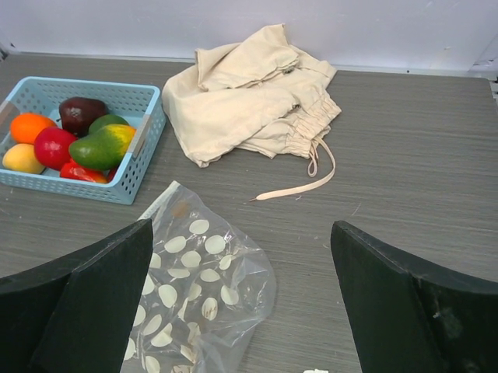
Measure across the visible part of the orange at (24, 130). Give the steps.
Physical span ≈ 6.5 cm
Edges: (14, 139), (42, 116)
Span in the image = √((42 − 14)² + (139 − 116)²) = 36 px
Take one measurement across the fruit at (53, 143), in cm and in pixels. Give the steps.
Physical span ≈ 7.0 cm
Edges: (46, 166), (59, 128)
Span in the image = √((59 − 46)² + (166 − 128)²) = 40 px
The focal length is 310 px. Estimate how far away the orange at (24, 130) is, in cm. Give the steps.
Depth = focal length × physical span ÷ span in the image = 310 × 6.5 ÷ 36 = 56.0 cm
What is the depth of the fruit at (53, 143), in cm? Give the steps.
Depth = focal length × physical span ÷ span in the image = 310 × 7.0 ÷ 40 = 54.2 cm
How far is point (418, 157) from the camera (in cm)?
51.7
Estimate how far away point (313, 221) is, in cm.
48.1
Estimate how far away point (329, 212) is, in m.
0.485
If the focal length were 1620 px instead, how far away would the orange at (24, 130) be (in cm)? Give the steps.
Depth = focal length × physical span ÷ span in the image = 1620 × 6.5 ÷ 36 = 292.5 cm
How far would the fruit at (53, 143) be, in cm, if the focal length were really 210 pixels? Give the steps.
Depth = focal length × physical span ÷ span in the image = 210 × 7.0 ÷ 40 = 36.8 cm
